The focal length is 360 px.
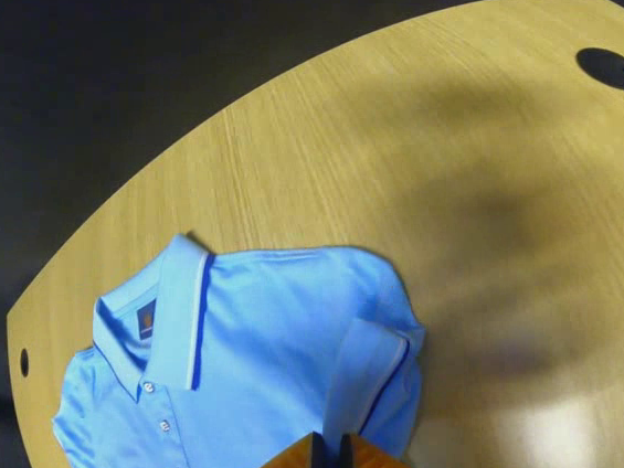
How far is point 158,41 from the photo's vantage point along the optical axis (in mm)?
197

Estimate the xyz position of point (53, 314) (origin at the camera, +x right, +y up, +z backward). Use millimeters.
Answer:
(-356, -106, -377)

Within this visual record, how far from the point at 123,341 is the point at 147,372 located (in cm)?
5.5

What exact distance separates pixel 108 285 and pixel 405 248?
0.968 ft

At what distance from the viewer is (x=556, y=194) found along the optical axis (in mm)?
154

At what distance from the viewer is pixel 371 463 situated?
9.7 centimetres

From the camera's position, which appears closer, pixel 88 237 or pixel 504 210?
pixel 504 210

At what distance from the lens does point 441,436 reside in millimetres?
140

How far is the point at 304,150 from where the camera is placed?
24.4 cm

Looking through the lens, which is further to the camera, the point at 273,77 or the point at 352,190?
the point at 273,77

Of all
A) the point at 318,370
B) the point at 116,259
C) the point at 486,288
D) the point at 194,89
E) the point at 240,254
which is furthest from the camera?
the point at 116,259

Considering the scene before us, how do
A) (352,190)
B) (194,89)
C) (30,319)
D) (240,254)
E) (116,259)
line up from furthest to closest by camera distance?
(30,319) > (116,259) > (194,89) > (240,254) > (352,190)

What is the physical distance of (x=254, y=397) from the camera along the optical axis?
0.190m

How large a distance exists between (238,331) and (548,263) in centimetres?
18.5

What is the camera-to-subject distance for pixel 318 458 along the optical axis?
0.335 ft

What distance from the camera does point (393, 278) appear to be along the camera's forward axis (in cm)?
18.2

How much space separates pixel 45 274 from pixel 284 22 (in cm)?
49.9

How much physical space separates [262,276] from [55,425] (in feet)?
1.303

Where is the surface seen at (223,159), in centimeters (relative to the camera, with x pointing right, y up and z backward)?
(-7.3, 7.2, -28.4)

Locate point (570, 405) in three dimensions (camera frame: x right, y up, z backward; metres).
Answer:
(0.124, -0.087, -0.115)

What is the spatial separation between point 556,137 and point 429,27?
152 mm

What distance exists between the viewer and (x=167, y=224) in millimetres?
295

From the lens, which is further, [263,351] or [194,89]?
[194,89]
